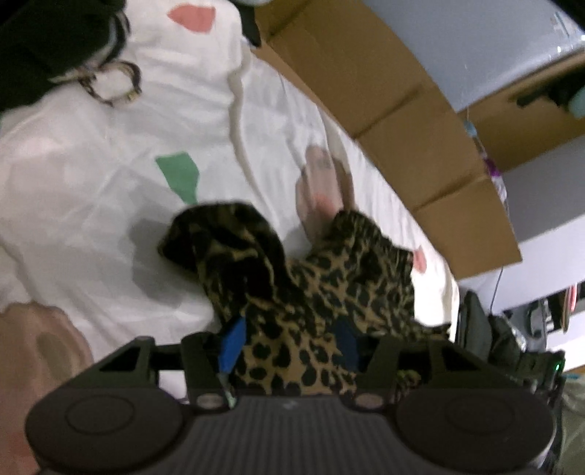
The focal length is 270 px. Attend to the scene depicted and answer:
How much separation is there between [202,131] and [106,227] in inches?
5.56

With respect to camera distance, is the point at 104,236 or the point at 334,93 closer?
the point at 104,236

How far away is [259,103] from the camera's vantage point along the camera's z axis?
315 mm

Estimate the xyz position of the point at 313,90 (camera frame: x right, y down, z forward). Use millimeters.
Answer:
(49, -350, 499)

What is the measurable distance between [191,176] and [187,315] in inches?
4.74

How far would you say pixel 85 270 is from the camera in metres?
0.14

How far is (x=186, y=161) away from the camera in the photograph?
22.3 cm

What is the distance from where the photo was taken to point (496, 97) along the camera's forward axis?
20.30 inches

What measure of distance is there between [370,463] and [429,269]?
0.56 metres

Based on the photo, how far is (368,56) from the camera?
40.6cm

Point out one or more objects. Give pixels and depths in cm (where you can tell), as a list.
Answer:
- white bedcover (91, 190): 15.8 cm
- leopard-print garment (329, 292)

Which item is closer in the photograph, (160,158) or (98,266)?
(98,266)

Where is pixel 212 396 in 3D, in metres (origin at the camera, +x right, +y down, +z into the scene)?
(-0.020, 0.036, 0.061)

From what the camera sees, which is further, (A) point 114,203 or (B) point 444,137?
(B) point 444,137

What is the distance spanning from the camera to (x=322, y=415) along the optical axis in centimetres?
5.3

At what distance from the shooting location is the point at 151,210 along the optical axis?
189mm

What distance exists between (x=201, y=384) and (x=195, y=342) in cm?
2.7

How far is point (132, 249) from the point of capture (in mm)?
171
